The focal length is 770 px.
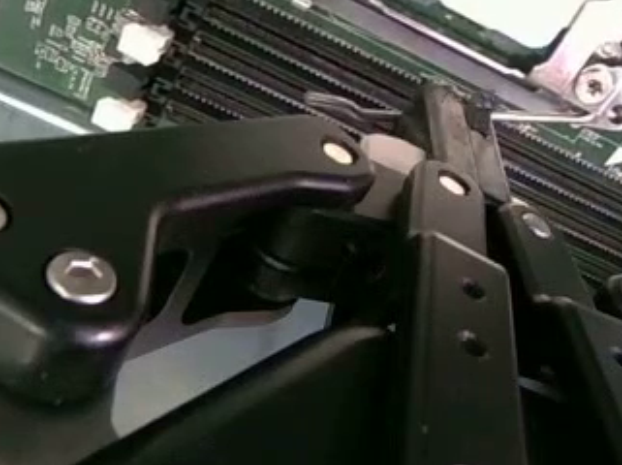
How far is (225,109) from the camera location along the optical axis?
0.187 m

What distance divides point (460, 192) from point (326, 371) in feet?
0.155

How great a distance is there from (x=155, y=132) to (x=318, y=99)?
0.092 meters

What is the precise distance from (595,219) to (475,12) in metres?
0.069

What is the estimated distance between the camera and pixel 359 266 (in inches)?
4.37

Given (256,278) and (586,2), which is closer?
(256,278)

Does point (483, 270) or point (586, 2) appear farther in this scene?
point (586, 2)

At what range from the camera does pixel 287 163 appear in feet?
0.337

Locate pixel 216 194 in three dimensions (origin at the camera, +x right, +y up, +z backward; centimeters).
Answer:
(-1.1, 0.5, -9.3)

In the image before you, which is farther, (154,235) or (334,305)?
(334,305)

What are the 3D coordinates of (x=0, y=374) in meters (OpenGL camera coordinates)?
(-0.028, -0.013, -0.072)

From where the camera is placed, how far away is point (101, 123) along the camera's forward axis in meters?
0.178

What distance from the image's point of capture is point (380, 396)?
0.263ft

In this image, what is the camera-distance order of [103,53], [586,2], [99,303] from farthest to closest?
[103,53], [586,2], [99,303]

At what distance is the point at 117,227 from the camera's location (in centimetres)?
8.1

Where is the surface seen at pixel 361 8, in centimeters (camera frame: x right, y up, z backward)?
(1.1, 5.0, -16.9)

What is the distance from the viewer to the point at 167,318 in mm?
98

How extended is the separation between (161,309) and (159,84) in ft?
0.297

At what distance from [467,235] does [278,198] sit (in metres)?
0.027

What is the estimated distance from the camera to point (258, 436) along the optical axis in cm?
7.1

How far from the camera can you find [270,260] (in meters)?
0.108

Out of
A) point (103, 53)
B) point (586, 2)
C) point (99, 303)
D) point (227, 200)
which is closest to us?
point (99, 303)

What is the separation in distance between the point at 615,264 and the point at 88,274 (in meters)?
0.164
